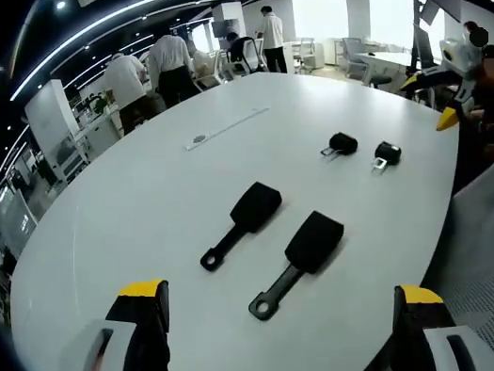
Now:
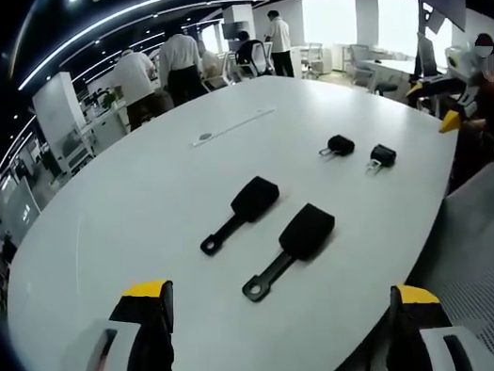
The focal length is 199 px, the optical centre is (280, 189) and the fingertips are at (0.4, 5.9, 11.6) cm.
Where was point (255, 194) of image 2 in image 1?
[256, 202]
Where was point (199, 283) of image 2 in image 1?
[202, 301]
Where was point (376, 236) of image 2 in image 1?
[387, 243]
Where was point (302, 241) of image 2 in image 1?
[310, 252]
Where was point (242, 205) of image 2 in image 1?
[242, 215]
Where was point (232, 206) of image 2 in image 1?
[232, 216]
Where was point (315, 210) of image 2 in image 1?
[322, 218]
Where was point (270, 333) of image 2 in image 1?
[280, 352]
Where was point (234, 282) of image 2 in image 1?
[239, 300]
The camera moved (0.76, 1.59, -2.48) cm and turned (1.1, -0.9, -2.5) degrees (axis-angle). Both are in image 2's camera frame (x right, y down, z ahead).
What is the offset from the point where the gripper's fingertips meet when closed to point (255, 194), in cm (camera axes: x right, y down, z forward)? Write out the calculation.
Same point in image 1: (256, 202)
Lens distortion: small
Corrected for the turn = (256, 202) rotated by (-1.1, 0.9, 2.5) degrees = (259, 205)
Shift in y = 205 − 194 = 11 px
Pixels from centre = 205 − 189 = 16 px
Depth = (focal length × move down − pixels from centre × move ahead) / shift = (199 × 1.59 − 16 × (-2.48)) / 11 = (316.41 − (-39.68)) / 11 = 356.09 / 11 = 32.4 cm
Right of the camera = (x − centre x) × depth / focal length = (255 − 280) × 32.4 / 199 = -4.1 cm
Down from the camera = (y − centre y) × depth / focal length = (194 − 189) × 32.4 / 199 = 0.8 cm
From the fingertips = (right, down, depth) − fingertips = (-4.1, 0.8, 32.4) − (0.4, 5.9, 11.6) = (-4.5, -5.1, 20.8) cm
If I closed now, would that point be between the fingertips? no
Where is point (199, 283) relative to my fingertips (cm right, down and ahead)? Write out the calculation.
Same point in image 1: (202, 301)
Lens distortion: too large to triangulate
Depth by eye ≈ 24.4 cm
Right of the camera ≈ -11.4 cm
Down from the camera ≈ 13.4 cm
From the fingertips = (right, down, depth) − fingertips = (-11.4, 13.4, 24.4) − (0.4, 5.9, 11.6) = (-11.8, 7.5, 12.8) cm
If I closed now, would that point be between the fingertips? no
